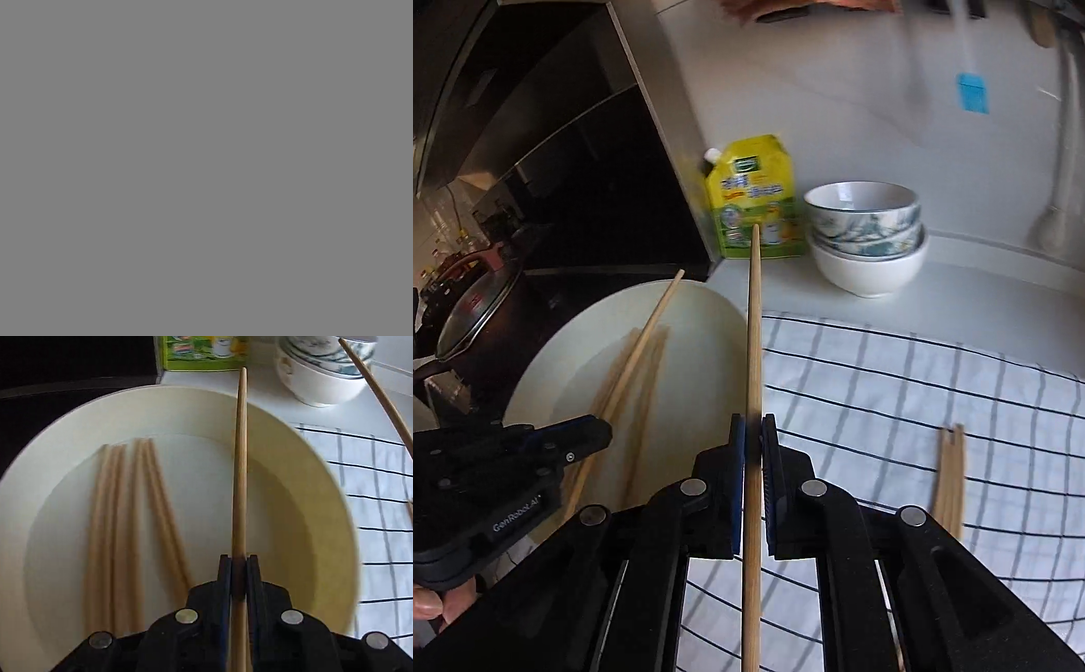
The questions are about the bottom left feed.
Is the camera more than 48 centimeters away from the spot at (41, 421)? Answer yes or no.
no
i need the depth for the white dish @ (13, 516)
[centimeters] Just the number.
20.3
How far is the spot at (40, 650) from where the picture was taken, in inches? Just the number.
6.8
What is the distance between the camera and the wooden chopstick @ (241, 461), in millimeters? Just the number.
149
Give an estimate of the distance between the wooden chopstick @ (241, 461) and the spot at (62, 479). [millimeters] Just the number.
198
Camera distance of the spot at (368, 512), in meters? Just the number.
0.260
